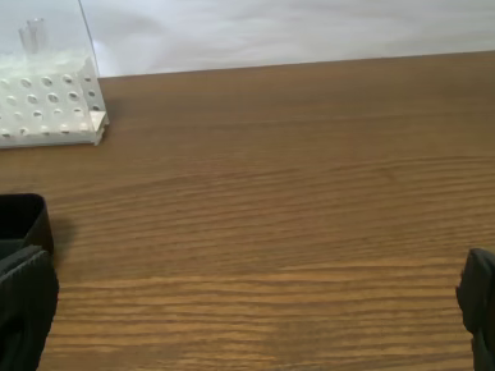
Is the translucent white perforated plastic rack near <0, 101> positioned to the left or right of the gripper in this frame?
left
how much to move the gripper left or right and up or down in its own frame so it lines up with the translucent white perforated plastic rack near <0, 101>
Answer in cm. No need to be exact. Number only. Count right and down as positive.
[-28, 10]
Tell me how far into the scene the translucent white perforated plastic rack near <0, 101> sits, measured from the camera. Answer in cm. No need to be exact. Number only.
44
